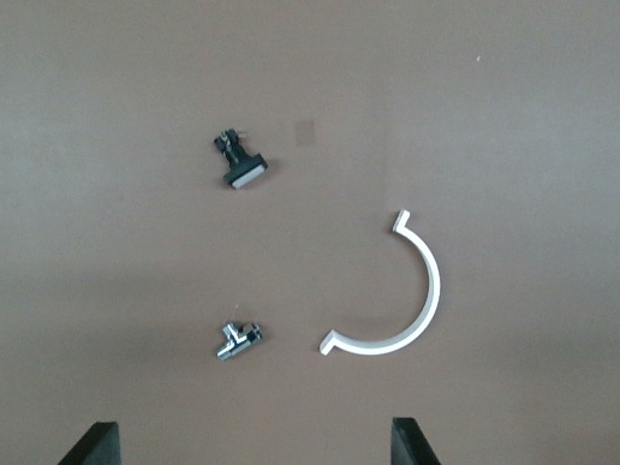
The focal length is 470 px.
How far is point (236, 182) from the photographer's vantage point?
531 mm

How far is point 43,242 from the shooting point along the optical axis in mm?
557

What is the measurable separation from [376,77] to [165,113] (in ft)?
0.820

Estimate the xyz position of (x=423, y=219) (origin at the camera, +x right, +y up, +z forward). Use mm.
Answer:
(133, 15, 558)

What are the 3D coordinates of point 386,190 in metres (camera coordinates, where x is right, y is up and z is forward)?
(0.089, 0.049, 0.556)

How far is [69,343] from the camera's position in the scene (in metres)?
0.565

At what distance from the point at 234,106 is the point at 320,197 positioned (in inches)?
5.75

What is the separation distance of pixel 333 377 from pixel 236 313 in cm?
14.5

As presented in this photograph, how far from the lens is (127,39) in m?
0.542

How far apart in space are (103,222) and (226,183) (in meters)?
0.159

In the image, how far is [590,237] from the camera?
1.839ft

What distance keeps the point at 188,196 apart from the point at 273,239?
4.51 inches

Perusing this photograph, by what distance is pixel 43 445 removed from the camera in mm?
574

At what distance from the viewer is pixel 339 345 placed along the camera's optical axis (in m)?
0.554

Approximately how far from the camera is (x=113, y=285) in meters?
0.561

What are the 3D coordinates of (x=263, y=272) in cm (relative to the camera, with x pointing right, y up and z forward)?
(-5.7, -4.9, 56.1)

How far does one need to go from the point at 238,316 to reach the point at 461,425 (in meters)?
0.309

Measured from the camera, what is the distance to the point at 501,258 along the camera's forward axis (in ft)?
1.843
